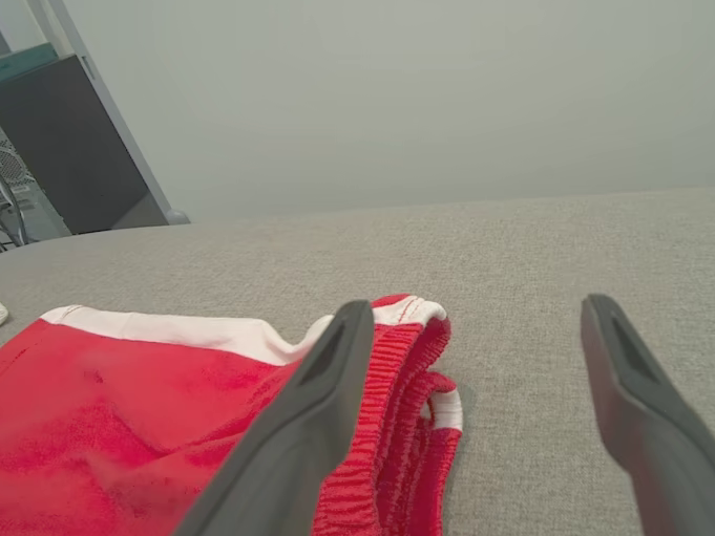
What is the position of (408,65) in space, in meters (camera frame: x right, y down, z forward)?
(0.060, -0.243, 0.604)

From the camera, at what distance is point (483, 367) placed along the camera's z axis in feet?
0.81

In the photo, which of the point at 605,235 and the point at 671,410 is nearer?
the point at 671,410

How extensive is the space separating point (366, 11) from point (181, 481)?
20.90 inches

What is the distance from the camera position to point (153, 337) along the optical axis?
0.32 meters

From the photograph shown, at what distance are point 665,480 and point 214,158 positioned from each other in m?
0.76

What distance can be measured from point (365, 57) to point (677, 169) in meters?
0.41

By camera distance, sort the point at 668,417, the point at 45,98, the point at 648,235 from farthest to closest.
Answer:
the point at 45,98, the point at 648,235, the point at 668,417

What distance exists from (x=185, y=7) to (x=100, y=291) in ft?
1.25

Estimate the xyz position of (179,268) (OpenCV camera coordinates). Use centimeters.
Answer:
(-13.8, -0.1, 45.0)

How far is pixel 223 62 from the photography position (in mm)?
675

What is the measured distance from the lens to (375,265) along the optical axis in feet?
1.17

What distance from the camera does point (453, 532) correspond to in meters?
0.19

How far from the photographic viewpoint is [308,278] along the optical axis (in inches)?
14.46

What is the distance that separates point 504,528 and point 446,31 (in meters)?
0.53

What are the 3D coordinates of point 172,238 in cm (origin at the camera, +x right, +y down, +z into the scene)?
(-16.7, -2.9, 52.2)

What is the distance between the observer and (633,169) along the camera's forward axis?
1.904ft

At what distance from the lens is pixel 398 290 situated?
1.055ft

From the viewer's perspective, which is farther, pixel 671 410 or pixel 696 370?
pixel 696 370

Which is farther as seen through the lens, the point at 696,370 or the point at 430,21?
the point at 430,21

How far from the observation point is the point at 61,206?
1177 mm

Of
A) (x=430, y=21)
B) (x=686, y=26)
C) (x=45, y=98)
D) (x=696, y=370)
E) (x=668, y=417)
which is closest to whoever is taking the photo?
(x=668, y=417)

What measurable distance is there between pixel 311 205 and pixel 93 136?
0.72 meters
